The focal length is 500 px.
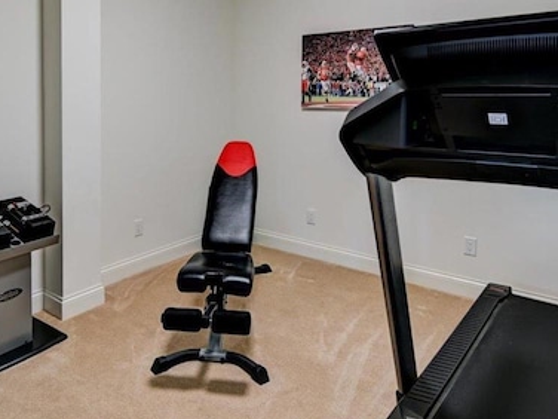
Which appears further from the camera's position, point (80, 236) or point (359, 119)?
point (80, 236)

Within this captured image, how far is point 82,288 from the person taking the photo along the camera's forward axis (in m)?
3.03

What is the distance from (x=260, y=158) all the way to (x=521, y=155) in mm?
3203

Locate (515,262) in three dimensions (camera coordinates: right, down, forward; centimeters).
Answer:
(148, 33, 334)

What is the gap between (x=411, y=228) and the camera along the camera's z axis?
3.70 metres

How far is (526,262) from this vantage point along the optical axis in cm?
330

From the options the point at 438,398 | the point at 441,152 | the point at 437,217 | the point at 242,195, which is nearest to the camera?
the point at 441,152

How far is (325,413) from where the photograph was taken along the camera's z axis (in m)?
2.21

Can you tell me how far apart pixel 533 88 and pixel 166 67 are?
10.1 feet

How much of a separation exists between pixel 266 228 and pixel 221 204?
154cm

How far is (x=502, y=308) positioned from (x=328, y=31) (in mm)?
2306

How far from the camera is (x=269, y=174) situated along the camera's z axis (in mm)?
4371

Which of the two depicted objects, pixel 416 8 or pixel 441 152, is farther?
pixel 416 8

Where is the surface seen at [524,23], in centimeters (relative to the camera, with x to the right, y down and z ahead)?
(50, -38, 106)

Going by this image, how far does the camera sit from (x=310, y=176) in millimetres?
4122

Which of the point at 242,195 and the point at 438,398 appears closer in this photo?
the point at 438,398

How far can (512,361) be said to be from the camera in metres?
2.14

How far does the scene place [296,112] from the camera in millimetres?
4101

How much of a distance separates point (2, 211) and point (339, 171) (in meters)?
2.42

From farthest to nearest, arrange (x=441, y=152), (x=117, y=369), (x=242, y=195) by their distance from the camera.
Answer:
(x=242, y=195) → (x=117, y=369) → (x=441, y=152)

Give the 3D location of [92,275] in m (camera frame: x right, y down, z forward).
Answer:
(-1.19, 0.42, 3.09)

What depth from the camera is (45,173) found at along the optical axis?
9.70 ft

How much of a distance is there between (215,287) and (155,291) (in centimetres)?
101
